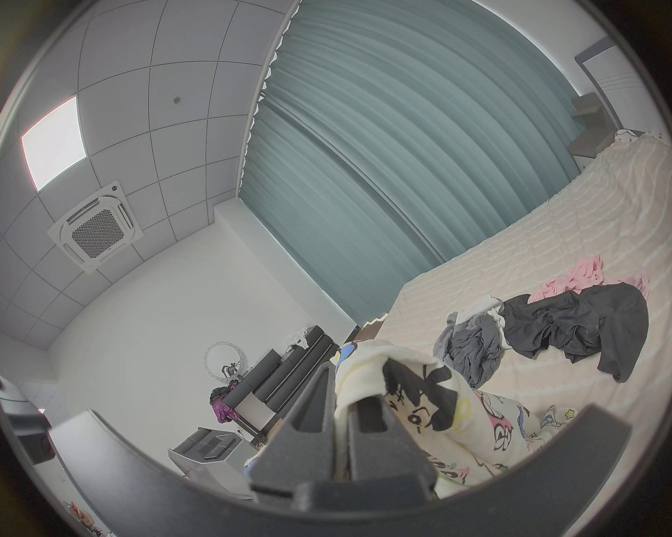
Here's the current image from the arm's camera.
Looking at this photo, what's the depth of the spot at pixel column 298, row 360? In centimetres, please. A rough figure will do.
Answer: 211 cm
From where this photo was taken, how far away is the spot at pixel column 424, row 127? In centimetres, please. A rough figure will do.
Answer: 97 cm
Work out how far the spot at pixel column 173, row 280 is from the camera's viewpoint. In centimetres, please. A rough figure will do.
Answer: 204 cm
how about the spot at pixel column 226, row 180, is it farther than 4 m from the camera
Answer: No
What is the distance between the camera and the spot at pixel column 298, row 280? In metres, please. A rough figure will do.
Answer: 2.58 m
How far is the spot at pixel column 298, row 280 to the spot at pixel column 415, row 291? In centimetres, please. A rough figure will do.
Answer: 175 cm
